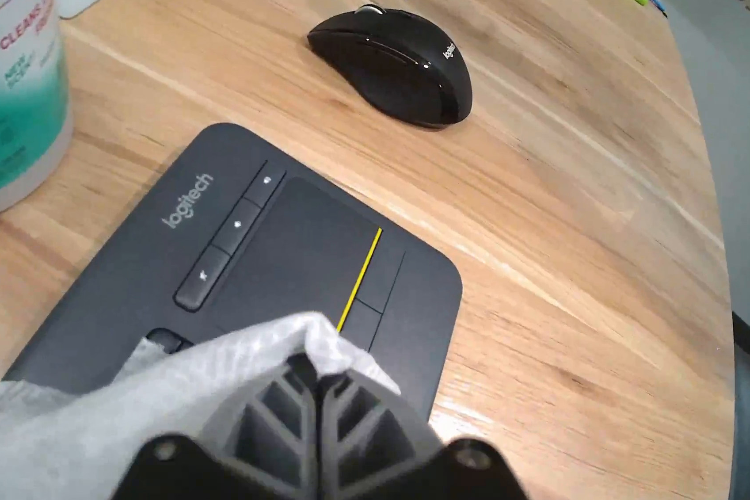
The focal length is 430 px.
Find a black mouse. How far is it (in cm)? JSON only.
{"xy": [395, 56], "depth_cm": 22.9}
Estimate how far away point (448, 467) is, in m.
0.072
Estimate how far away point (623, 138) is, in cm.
34.1
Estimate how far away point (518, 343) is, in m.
0.210
